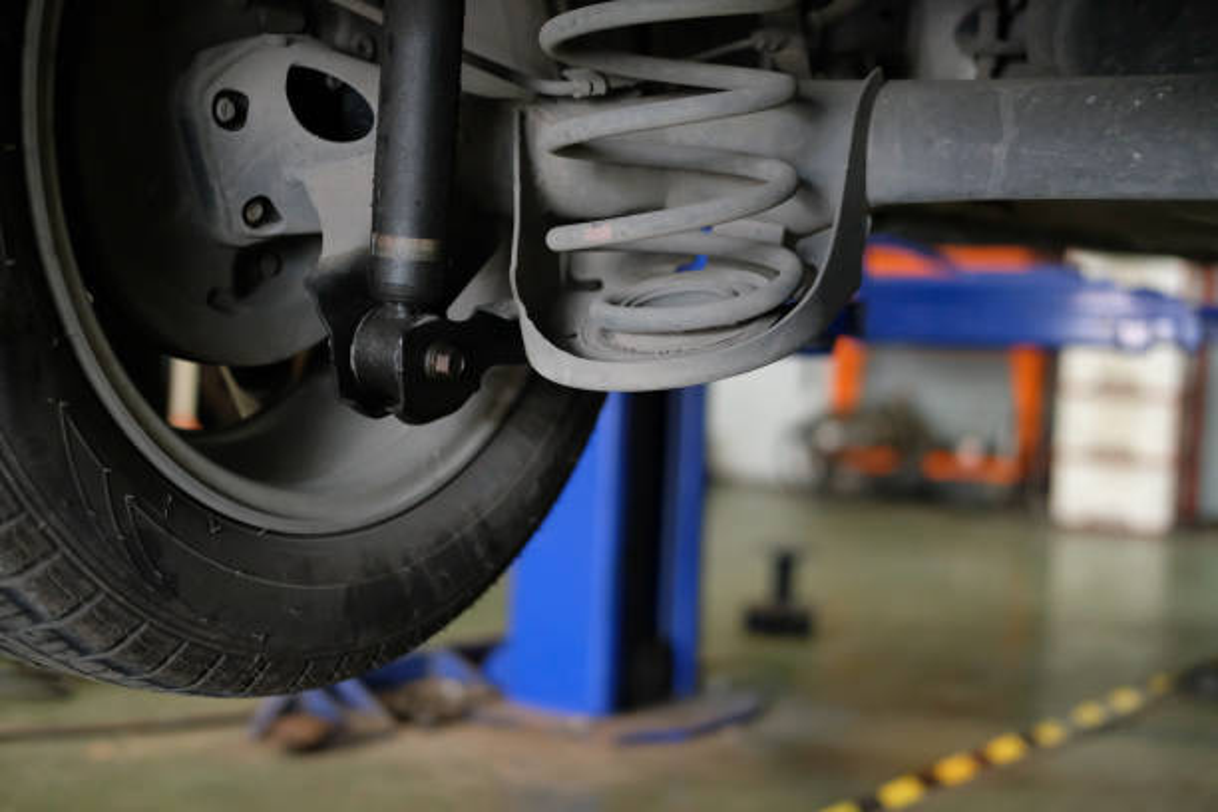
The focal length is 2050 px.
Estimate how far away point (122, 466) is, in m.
2.201
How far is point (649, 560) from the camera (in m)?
3.673
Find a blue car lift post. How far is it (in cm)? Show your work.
Location: (653, 514)
Edge pixels: (255, 729), (1075, 275)
Size in pixels = √((1075 − 255)² + (729 − 275)²) = 937 px
Physical size ≈ 165.0 cm
Distance = focal length × physical size ÷ size in pixels = 2050 × 165.0 ÷ 937 = 361.0 cm
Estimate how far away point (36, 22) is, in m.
2.166
